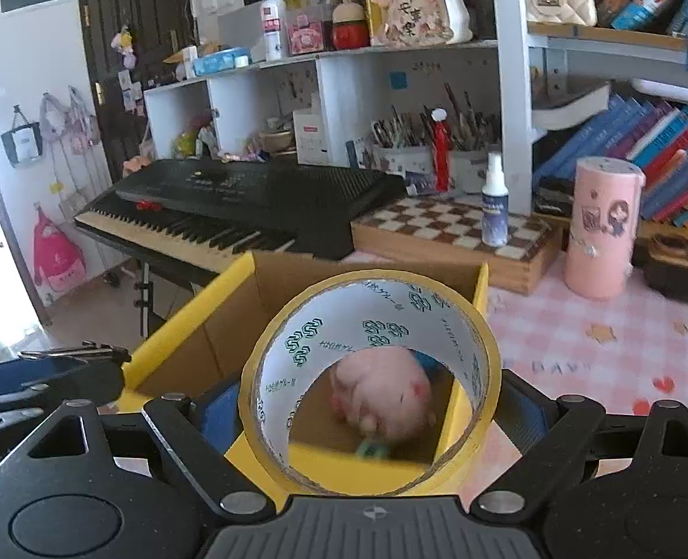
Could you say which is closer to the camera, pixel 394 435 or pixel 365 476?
pixel 365 476

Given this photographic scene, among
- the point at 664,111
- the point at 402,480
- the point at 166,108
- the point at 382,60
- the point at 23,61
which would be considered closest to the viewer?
the point at 402,480

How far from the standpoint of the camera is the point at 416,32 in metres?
0.578

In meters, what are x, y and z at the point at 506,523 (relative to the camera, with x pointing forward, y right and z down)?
(0.051, 0.022, 0.034)

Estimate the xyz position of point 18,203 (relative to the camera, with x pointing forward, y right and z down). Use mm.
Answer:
(1889, -1788, -401)

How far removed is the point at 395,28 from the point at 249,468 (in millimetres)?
633

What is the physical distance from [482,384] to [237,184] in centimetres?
87.1

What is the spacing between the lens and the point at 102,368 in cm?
16.0

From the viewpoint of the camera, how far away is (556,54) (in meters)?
0.692

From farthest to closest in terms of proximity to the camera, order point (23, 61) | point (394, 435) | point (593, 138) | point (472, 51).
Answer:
point (23, 61), point (472, 51), point (593, 138), point (394, 435)

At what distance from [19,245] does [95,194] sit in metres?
0.549

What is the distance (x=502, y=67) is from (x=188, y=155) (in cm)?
105.8

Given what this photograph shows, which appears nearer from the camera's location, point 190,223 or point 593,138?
point 593,138

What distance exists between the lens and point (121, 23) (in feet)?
5.313

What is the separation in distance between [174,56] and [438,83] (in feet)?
2.886

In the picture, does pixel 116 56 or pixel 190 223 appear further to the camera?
pixel 116 56

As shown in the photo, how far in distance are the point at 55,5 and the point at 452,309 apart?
2.732 metres

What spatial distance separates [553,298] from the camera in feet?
1.632

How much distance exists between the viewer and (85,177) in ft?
7.083

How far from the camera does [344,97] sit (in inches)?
34.54

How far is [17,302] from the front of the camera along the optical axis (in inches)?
82.96

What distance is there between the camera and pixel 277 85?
1.192 meters

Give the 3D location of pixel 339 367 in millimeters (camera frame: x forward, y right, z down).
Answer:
(337, -4, 68)
